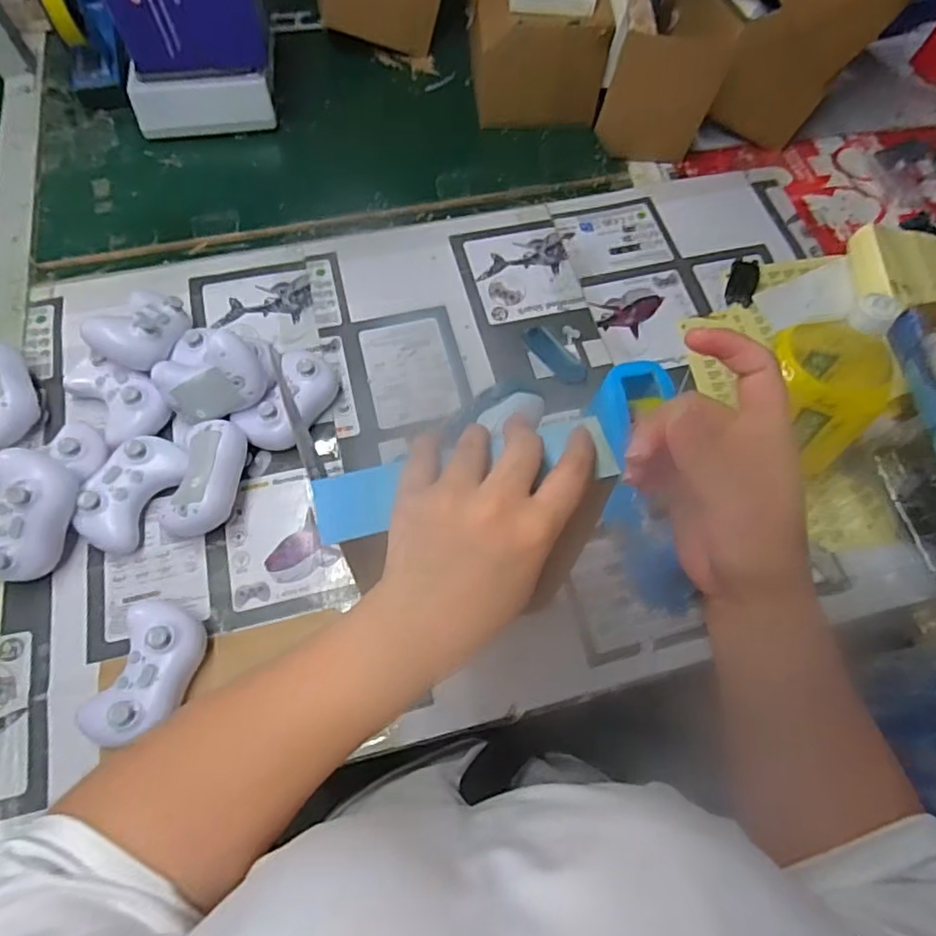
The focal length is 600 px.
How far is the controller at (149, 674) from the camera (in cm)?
49.0
